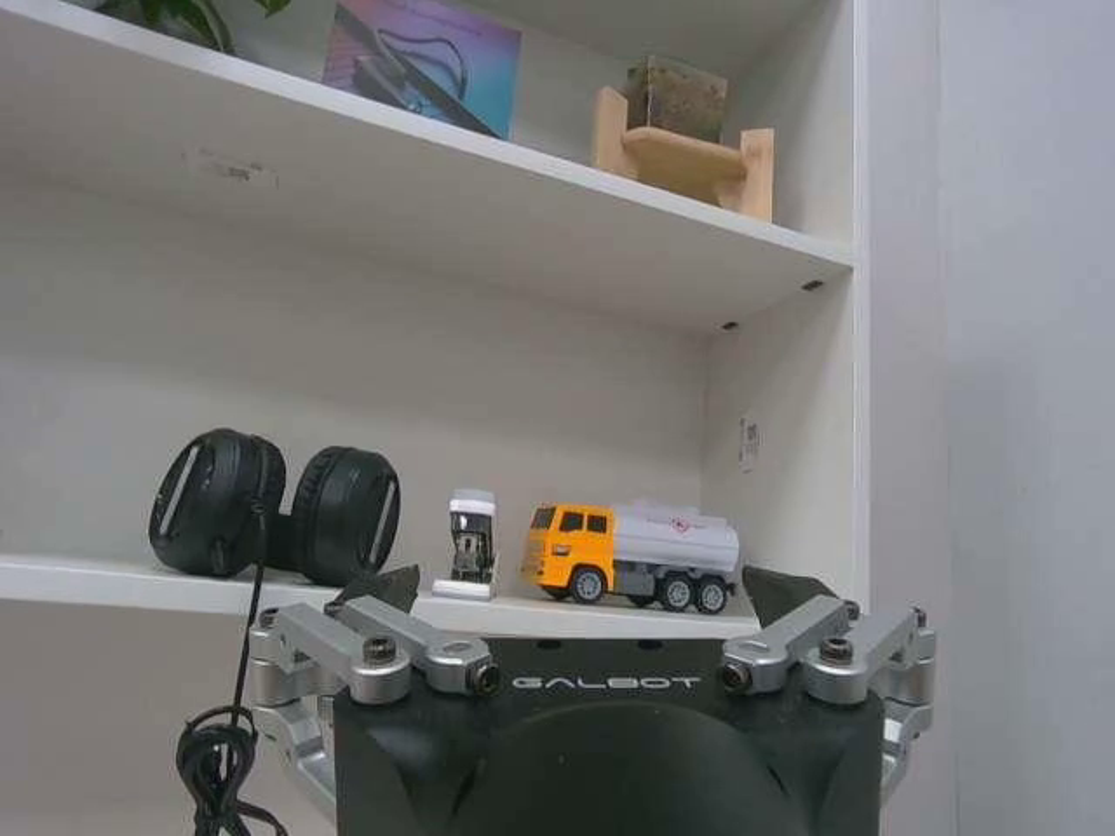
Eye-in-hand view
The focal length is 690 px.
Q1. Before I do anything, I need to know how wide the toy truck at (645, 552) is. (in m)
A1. 0.080 metres.

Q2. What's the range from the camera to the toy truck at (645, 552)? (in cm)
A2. 61.3 centimetres.

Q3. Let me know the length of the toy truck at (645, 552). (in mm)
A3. 199 millimetres.

